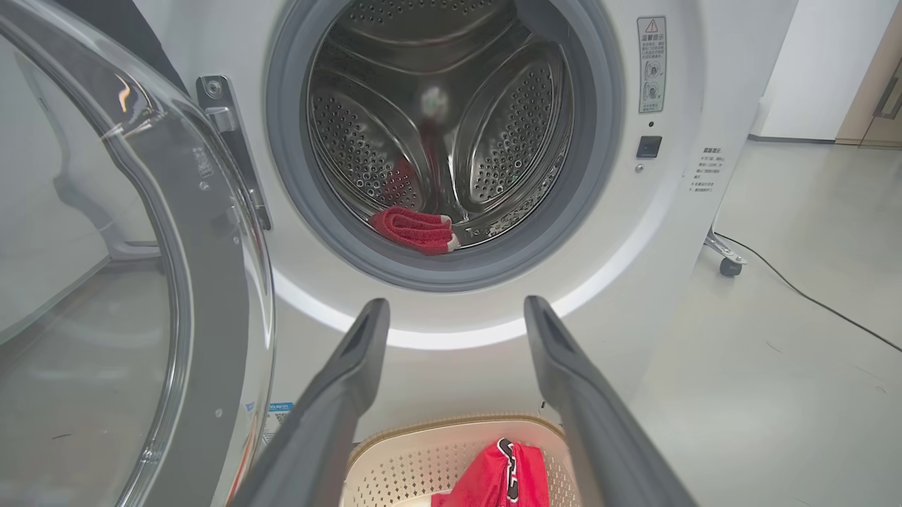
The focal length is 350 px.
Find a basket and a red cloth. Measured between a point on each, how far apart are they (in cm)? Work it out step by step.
Basket: at (411, 460), depth: about 40.5 cm
Red cloth: at (414, 229), depth: about 37.0 cm
Gap across the image: about 26.9 cm
Depth gap = 40.5 - 37.0 = 3.5 cm
Distance = sqrt(gap across the image^2 + depth gap^2) = sqrt(26.9^2 + 3.5^2) = 27.1 cm
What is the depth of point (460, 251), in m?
0.377
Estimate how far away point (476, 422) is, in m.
0.400
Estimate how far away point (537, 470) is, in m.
0.364
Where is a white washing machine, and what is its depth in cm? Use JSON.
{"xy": [609, 90], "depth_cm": 29.1}
